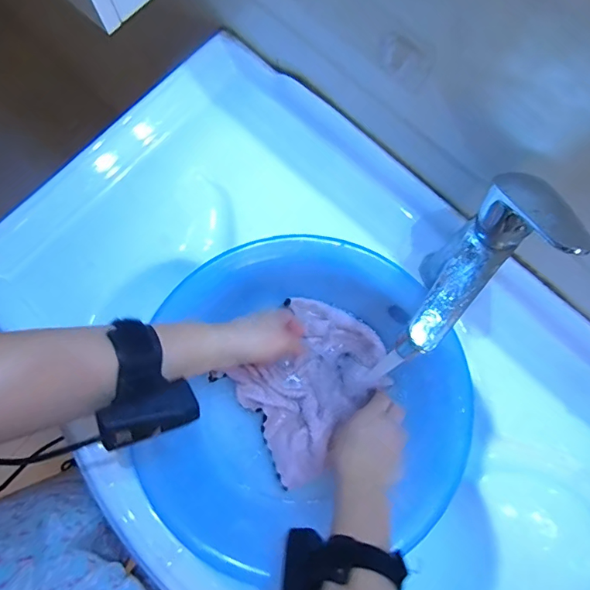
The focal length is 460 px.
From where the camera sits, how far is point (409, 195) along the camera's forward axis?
52.6 centimetres

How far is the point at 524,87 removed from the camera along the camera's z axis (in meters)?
0.32

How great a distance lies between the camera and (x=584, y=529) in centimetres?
48.1

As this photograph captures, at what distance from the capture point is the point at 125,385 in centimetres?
35.0

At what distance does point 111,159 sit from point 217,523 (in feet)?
1.38

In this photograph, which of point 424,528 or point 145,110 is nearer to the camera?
point 424,528

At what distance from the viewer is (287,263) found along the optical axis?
541 millimetres

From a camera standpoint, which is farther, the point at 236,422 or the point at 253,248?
the point at 236,422

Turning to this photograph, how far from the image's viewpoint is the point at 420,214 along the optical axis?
52.4cm

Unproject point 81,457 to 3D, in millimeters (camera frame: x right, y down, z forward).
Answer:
(-209, 160, 449)

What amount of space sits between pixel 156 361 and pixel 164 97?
1.105ft

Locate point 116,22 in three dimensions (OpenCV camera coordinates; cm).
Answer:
(-15.9, -24.3, 40.7)

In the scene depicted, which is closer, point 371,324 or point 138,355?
point 138,355

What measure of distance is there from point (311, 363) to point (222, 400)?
120mm

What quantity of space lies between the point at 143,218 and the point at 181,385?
248 millimetres

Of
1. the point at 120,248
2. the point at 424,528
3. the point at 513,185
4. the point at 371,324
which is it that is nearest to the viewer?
the point at 513,185

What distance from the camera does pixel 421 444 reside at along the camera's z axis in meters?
0.51

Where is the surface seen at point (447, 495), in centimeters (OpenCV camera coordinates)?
(15.9, 20.9, 47.7)

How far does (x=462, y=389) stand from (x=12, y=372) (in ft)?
1.39

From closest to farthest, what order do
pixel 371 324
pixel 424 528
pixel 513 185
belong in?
1. pixel 513 185
2. pixel 424 528
3. pixel 371 324

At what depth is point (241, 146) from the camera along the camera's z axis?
1.821ft

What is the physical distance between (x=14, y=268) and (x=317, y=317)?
0.35m

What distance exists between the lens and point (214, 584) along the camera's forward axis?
0.46 metres
